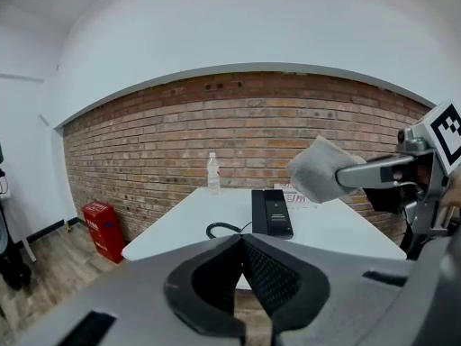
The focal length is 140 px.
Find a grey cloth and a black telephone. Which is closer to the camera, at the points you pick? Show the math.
Grey cloth: at (312, 168), depth ≈ 18.6 cm
Black telephone: at (270, 218), depth ≈ 40.2 cm
Comparison: 18.6 < 40.2
Closer: grey cloth
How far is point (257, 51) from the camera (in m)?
0.556
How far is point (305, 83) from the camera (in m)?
0.678
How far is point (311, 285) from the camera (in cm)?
4.1
